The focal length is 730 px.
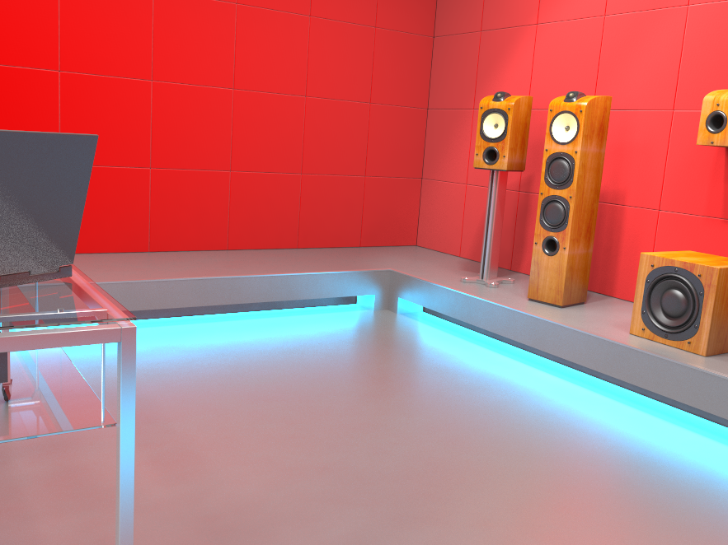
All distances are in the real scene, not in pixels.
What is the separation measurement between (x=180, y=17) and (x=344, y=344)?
2.15 meters

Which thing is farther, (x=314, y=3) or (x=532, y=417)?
(x=314, y=3)

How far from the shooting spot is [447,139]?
5.11 meters

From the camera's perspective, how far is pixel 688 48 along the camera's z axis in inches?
140

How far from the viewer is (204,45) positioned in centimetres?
432

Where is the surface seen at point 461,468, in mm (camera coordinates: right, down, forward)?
(308, 620, 2315)

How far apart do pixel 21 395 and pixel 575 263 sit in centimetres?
283

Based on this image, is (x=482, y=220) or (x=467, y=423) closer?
(x=467, y=423)

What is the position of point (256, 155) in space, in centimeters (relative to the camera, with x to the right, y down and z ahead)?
(-68, -74, 463)

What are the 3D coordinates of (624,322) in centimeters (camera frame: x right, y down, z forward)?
(121, 23, 340)

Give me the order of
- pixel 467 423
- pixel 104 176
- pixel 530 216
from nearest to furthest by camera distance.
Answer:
pixel 467 423
pixel 104 176
pixel 530 216

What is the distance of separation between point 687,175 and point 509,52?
1.50 metres

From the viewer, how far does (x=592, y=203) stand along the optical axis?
11.9ft

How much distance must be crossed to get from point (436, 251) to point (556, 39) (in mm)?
1674

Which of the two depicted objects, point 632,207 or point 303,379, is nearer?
point 303,379

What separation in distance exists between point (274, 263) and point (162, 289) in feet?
2.74

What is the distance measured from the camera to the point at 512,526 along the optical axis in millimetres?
1977

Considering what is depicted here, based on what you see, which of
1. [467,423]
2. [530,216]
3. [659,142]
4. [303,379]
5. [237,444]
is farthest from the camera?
[530,216]

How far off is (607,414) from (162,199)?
2800mm

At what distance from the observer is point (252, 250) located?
4706 mm

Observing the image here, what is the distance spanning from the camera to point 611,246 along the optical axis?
3983 mm

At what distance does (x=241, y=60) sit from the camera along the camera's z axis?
4459 mm

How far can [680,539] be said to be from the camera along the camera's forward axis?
6.47 ft
